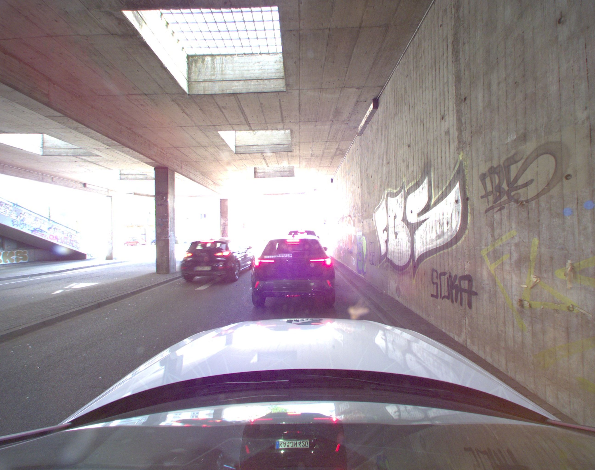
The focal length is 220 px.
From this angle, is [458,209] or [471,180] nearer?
[471,180]

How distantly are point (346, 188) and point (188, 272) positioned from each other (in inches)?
273

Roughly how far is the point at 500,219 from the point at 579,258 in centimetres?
71

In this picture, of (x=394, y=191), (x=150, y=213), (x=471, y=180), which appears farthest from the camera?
(x=150, y=213)

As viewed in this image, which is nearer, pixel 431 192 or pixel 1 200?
pixel 431 192

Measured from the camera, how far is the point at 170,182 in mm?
8706

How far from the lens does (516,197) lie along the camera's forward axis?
2112 millimetres

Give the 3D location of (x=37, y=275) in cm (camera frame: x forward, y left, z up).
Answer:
(1028, 1219, -190)

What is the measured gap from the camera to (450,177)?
2989 mm

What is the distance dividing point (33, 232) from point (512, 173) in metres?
20.0

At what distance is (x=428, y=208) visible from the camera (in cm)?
352

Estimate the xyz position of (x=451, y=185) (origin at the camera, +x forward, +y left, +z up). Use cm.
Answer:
(298, -201, 64)

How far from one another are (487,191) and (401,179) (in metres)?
2.14

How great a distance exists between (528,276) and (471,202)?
1.00 m

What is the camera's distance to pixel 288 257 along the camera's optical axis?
4.18 m

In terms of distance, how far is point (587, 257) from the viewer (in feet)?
5.26

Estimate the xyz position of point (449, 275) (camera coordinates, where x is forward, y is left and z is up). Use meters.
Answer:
(3.09, -2.04, -0.57)

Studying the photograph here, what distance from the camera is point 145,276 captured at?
26.1ft

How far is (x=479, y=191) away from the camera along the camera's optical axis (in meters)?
2.55

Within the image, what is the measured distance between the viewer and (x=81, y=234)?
17086mm

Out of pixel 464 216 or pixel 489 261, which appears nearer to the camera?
pixel 489 261

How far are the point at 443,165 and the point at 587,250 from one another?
1896 mm

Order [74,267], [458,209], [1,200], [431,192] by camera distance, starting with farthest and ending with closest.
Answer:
[74,267] → [1,200] → [431,192] → [458,209]
